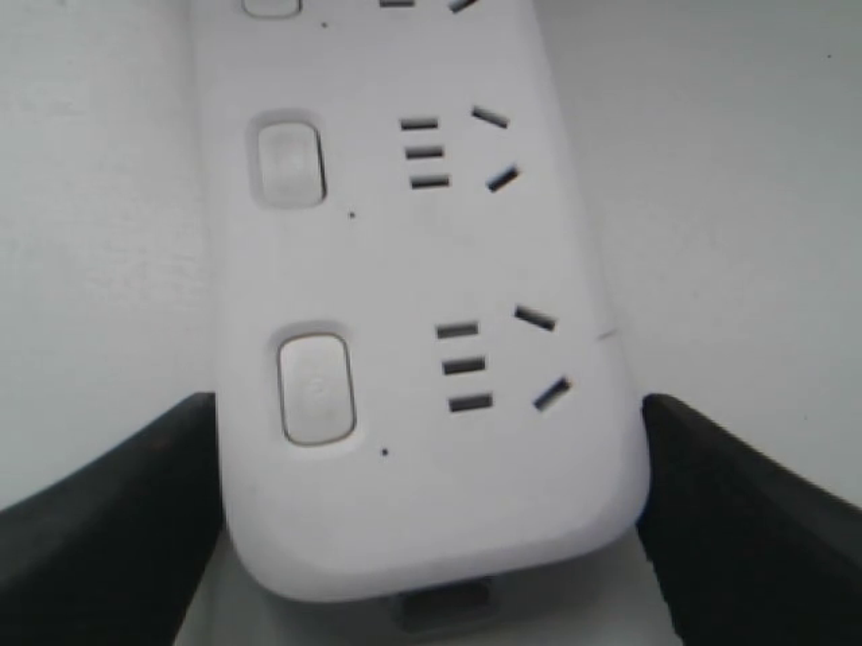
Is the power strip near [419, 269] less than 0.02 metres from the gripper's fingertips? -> no
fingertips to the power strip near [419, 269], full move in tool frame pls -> 0.003 metres to the left, 0.036 metres up, 0.007 metres forward
